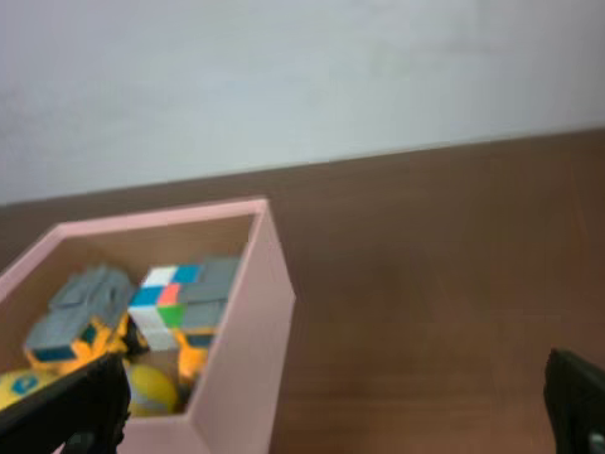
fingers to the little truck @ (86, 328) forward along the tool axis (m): 0.161
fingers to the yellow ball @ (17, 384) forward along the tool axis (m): 0.104
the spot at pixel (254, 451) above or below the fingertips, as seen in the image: below
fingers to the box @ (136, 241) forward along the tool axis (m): 0.238
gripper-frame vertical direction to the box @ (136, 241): down
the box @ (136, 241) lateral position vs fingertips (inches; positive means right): -6.4
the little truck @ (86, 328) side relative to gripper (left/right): left
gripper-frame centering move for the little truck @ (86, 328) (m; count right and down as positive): [-0.172, 0.117]
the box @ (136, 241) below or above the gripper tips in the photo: above
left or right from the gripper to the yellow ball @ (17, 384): left
